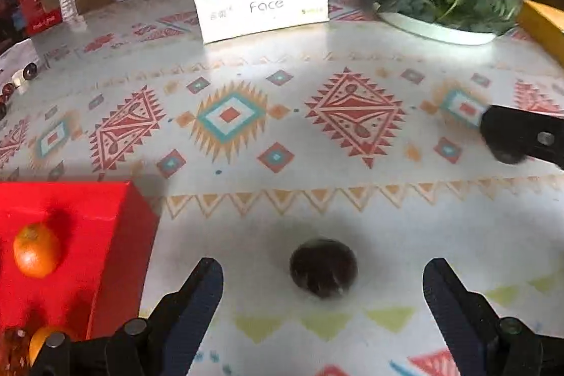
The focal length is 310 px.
With a single light equally far from each, which of the dark round fruit at (323, 267) or the tissue box at (250, 7) would shade a tinier patch of the surface behind it?
A. the dark round fruit
B. the tissue box
A. the dark round fruit
Is it false that the red tray at (104, 224) sits left of the photo's centre?
A. no
B. yes
A. no
